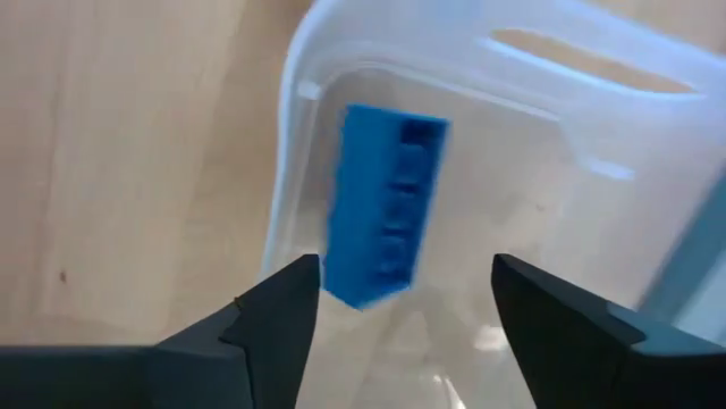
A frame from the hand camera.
**Question:** Is the pointing axis of your fingers within 2 cm of the blue block at <391, 140>? (yes/no)
**Answer:** no

**Question:** Is the pointing axis of your fingers within 4.3 cm of the white bin at <583, 163>? (yes/no)
**Answer:** no

**Question:** How far forward, along the gripper's axis, is the white bin at <583, 163> from the tips of the jaws in cm?
**Answer:** approximately 7.5 cm

**Question:** How far must the end effector move forward until its tips are level with the blue block at <391, 140> in cm?
**Answer:** approximately 2.7 cm

